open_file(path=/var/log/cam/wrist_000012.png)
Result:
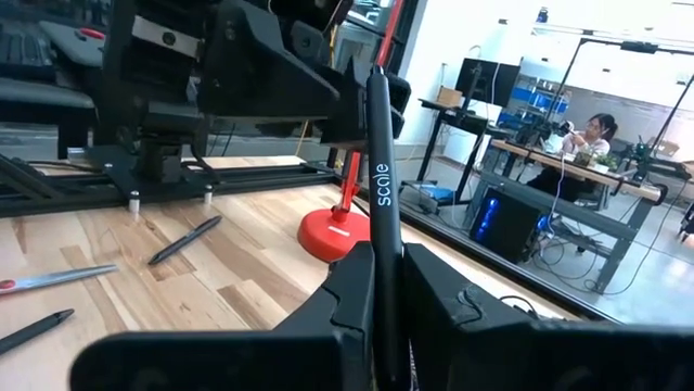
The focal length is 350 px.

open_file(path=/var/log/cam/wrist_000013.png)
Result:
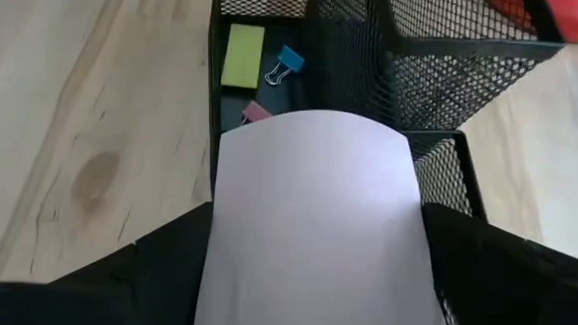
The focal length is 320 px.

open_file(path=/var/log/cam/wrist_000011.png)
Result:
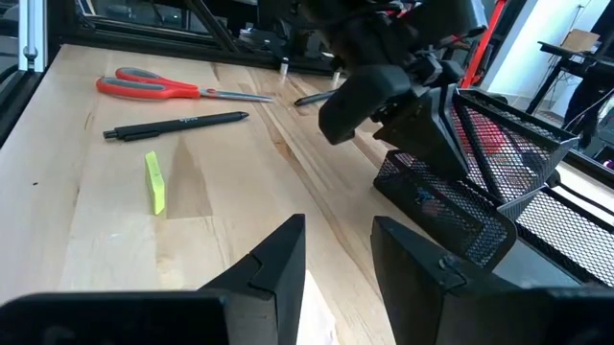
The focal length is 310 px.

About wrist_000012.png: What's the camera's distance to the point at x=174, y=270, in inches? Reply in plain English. It's 15.1in away.
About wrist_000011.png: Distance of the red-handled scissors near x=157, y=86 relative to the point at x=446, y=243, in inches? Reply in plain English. Approximately 13.3in.
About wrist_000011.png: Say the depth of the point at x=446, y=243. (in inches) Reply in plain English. Somewhere near 9.9in.
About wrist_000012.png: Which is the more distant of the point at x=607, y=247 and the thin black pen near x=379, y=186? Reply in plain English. I'd go with the point at x=607, y=247.
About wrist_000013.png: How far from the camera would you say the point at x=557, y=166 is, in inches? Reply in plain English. About 7.9in from the camera.
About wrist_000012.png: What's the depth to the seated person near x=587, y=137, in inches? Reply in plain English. Depth: 120.3in.
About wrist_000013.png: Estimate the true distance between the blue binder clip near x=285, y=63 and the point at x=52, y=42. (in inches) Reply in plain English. I get 5.3in.
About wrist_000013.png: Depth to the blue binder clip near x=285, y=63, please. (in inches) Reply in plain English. 7.6in from the camera.
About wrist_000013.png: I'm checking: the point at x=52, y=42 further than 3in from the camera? Yes.
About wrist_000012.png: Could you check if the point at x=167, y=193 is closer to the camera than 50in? Yes.
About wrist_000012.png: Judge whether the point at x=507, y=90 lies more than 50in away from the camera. Yes.
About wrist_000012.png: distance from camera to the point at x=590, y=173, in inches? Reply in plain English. 104.5in or so.
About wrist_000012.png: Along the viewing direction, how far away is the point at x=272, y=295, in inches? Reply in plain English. It's 15.4in away.
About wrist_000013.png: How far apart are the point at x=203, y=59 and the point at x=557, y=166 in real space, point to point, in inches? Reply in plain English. ~9.1in
